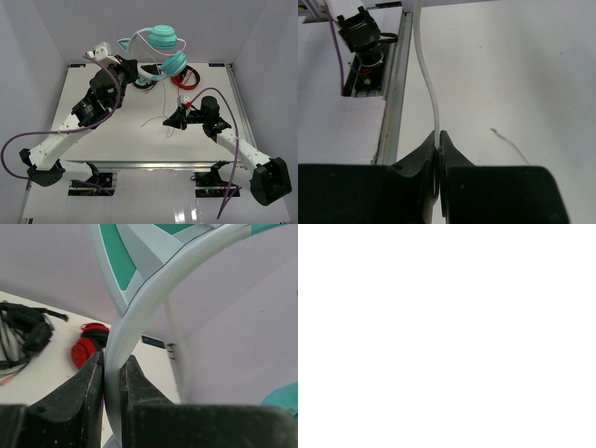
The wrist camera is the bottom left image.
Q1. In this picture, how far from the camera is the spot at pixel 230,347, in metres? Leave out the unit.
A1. 0.888

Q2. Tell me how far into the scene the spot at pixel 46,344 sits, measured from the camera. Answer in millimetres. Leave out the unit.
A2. 633

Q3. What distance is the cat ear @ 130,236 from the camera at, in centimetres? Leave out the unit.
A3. 10.3

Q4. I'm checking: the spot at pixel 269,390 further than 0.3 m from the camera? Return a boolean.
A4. true

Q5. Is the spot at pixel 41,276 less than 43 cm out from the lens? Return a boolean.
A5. false

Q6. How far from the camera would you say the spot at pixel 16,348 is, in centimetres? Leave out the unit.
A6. 61.8

